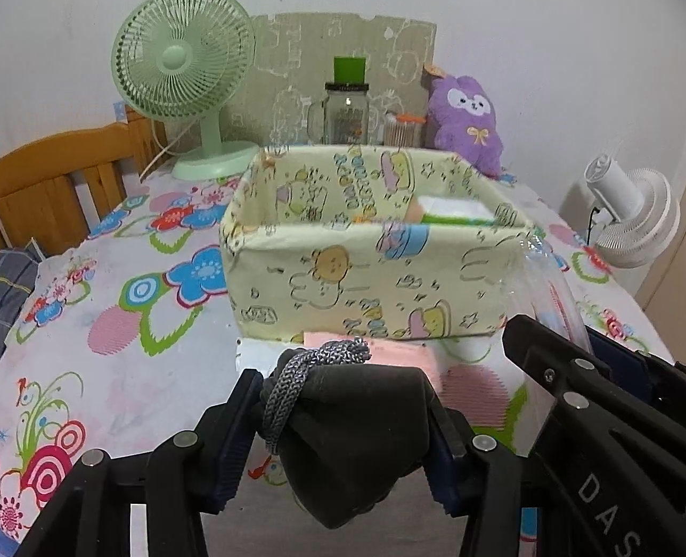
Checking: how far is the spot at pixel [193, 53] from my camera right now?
about 32.4 centimeters
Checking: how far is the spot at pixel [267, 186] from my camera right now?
about 28.1 centimeters
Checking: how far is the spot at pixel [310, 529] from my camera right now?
about 13.2 centimeters
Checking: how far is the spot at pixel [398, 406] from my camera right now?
about 8.4 centimeters
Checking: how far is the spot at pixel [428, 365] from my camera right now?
about 21.6 centimeters
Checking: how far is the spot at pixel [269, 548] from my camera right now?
about 12.2 centimeters
